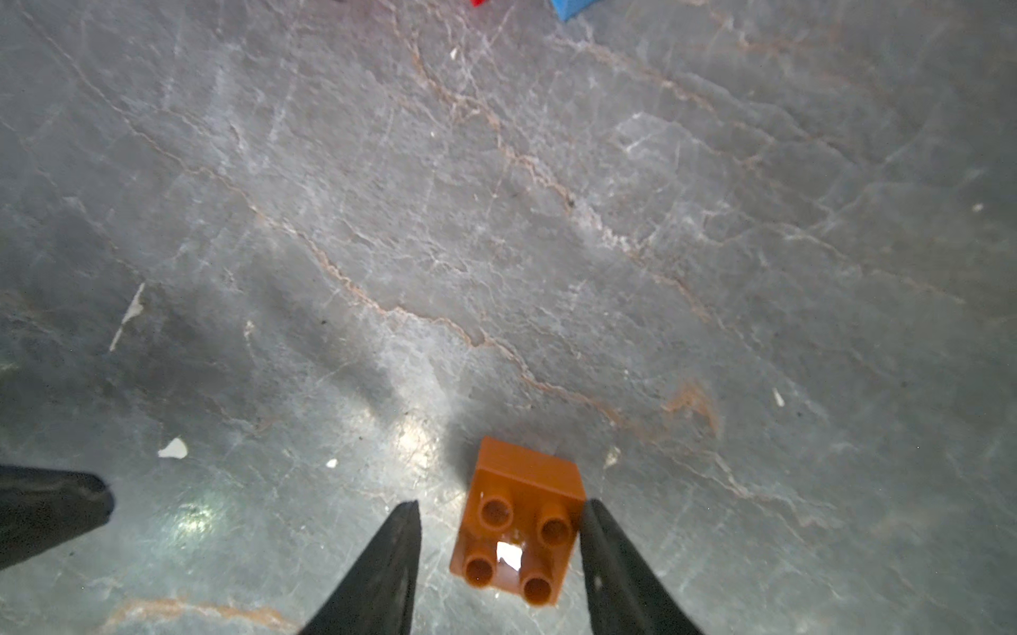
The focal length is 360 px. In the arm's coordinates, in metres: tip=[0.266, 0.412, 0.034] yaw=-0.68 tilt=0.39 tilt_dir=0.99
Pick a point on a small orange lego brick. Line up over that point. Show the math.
Small orange lego brick: pixel (519, 527)
Spot straight below the gripper: (500, 519)
Gap right in the picture: about 0.005 m
Gap up in the picture: about -0.002 m
Picture right, in the arm's axes = (cos(yaw), sin(yaw)) = (cos(-0.68), sin(-0.68)) = (0.778, -0.629)
Picture up, in the arm's axes = (-sin(yaw), cos(yaw)) = (0.629, 0.778)
Move = gap right * picture right + gap up * picture up = 0.005 * (0.778, -0.629) + (-0.002) * (0.629, 0.778) = (0.003, -0.005) m
Target = tip + move = (0.266, 0.412) + (0.003, -0.005) = (0.269, 0.407) m
Length of the move = sqrt(0.003^2 + (-0.005)^2) = 0.006 m
Lined up to begin with (within 0.02 m)? 0.006 < 0.02, so yes
